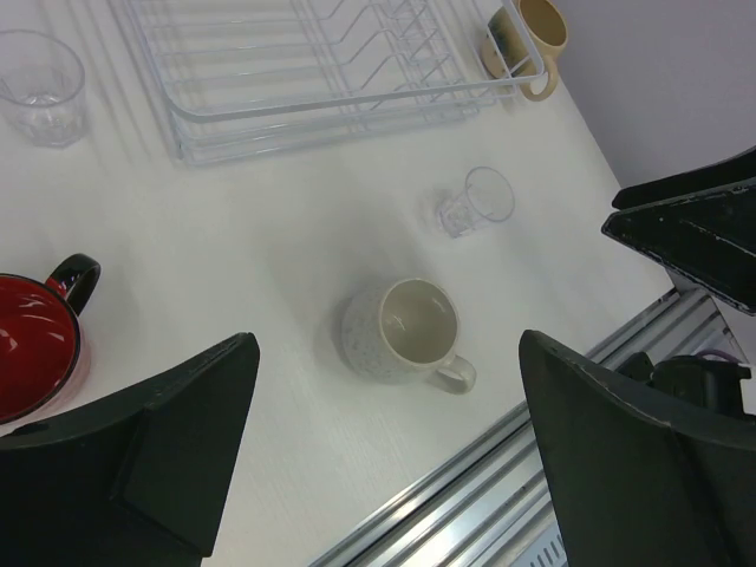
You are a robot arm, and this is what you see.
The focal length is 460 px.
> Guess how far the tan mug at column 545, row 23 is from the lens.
0.620 m
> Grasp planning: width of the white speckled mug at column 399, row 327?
0.101 m
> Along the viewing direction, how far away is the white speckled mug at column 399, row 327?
0.443 m
